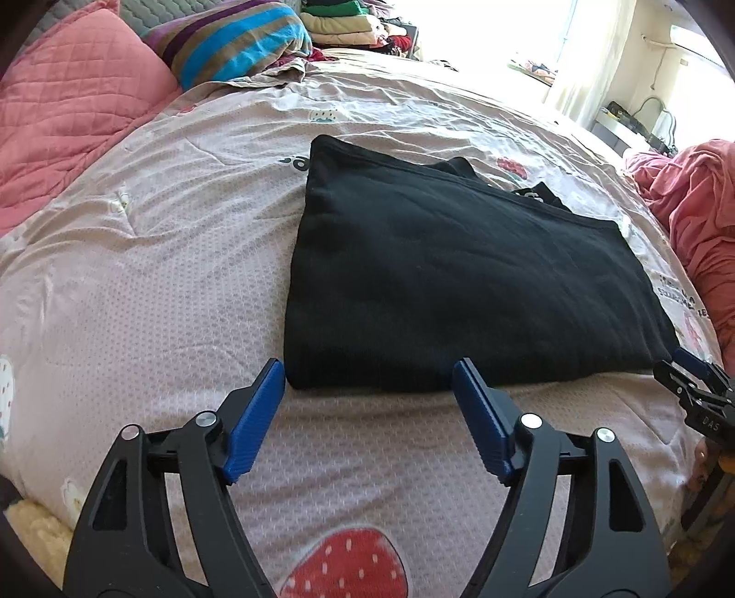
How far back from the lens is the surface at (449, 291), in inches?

Around 5.9 in.

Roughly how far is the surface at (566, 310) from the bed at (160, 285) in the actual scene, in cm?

Straight line: 28.1 cm.

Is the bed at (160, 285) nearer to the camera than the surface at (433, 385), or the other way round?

The closer one is the surface at (433, 385).

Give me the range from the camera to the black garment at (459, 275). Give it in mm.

Maybe 159 mm.

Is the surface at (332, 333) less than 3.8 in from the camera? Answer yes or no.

No

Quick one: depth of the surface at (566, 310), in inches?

The depth is 6.5 in.

